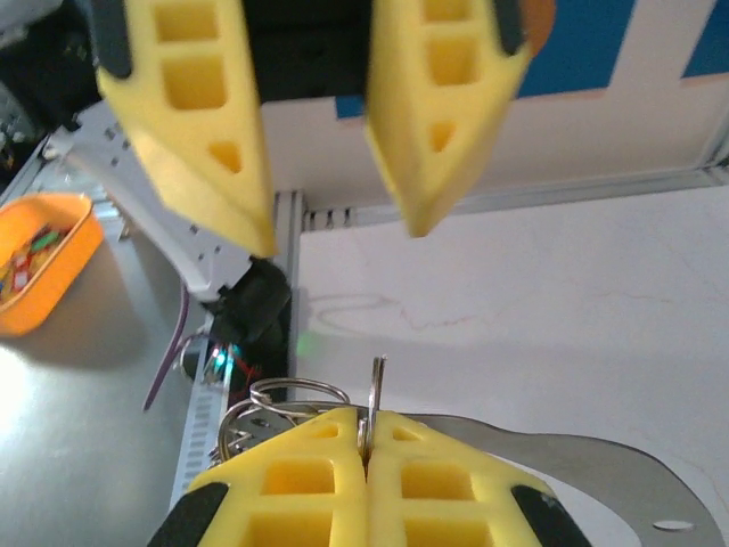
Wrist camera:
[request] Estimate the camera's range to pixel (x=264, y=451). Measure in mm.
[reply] 73 mm
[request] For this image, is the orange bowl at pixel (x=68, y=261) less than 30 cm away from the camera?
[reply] No
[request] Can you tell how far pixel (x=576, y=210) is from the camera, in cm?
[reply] 69.0 cm
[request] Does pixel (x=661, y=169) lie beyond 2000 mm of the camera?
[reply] No
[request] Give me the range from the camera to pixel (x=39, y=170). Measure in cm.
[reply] 90.5 cm
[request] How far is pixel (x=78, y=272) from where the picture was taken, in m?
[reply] 0.686 m
